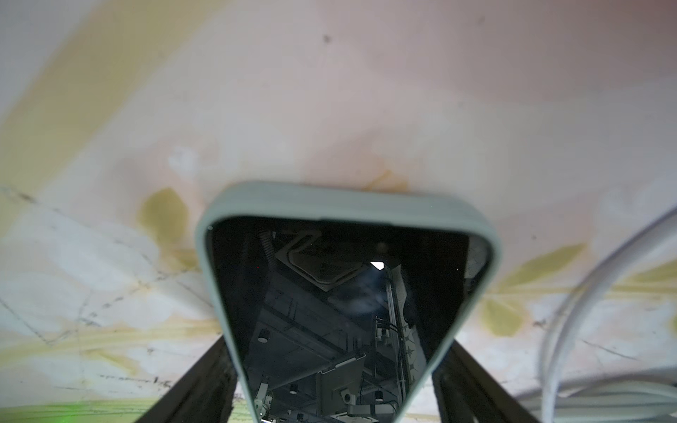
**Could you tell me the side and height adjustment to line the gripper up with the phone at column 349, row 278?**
Right: 0.4 cm, up: 3.9 cm.

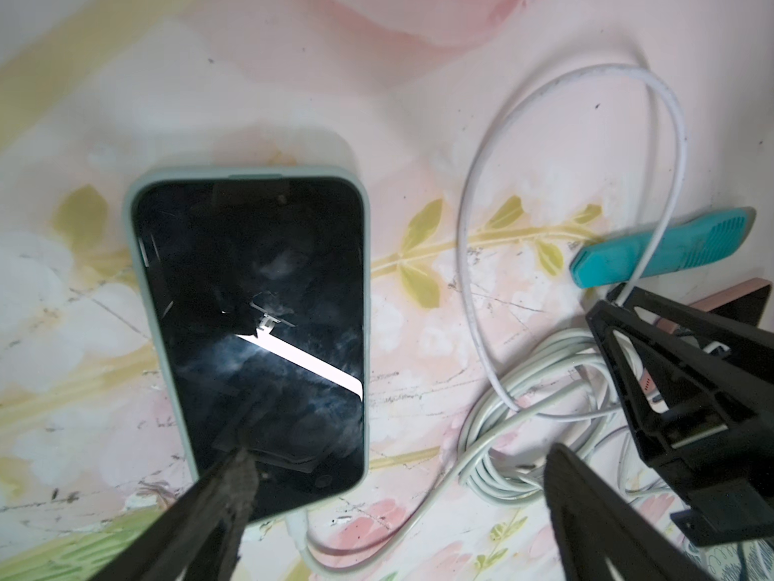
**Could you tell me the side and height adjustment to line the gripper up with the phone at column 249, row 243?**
Left: 4.9 cm, up: 4.6 cm.

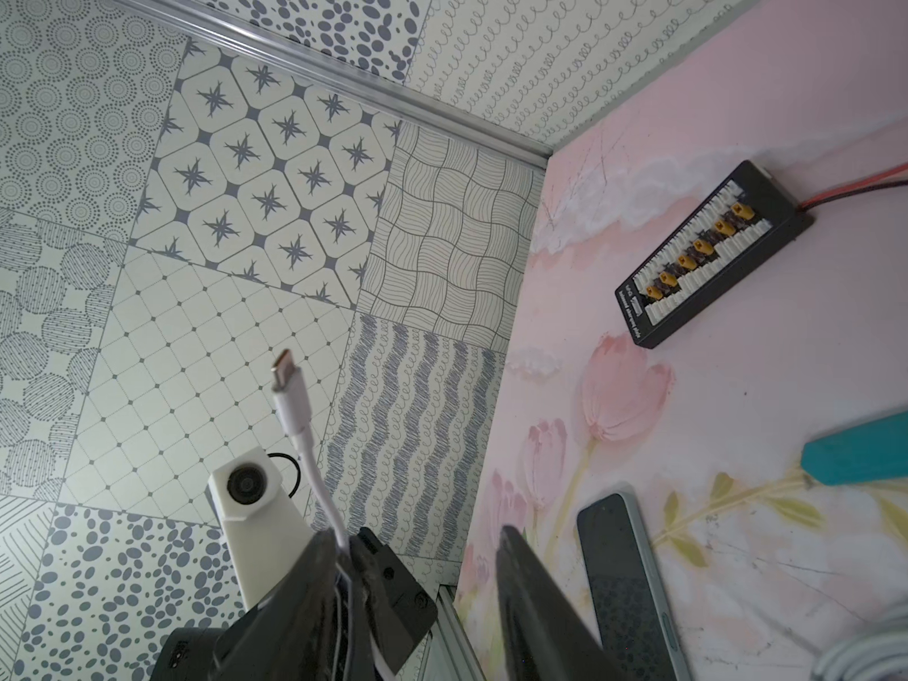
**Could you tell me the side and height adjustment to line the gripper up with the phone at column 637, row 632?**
Right: 17.3 cm, down: 23.6 cm.

